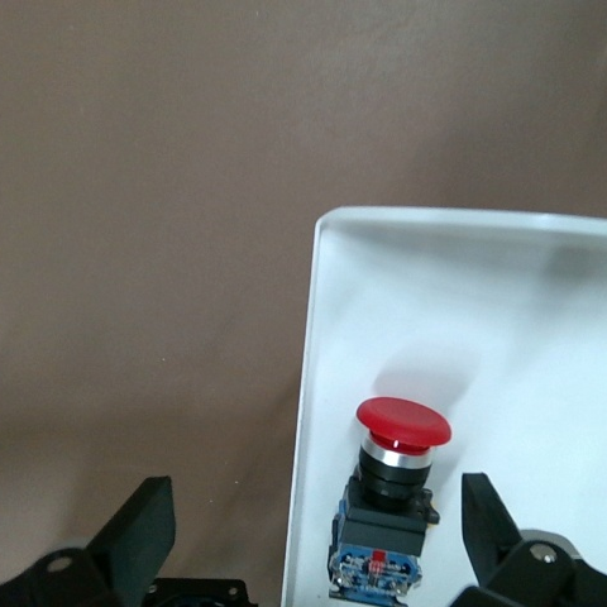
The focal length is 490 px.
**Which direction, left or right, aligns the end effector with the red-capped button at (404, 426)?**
Right.

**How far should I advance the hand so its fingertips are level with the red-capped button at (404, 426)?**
Approx. 3.3cm.

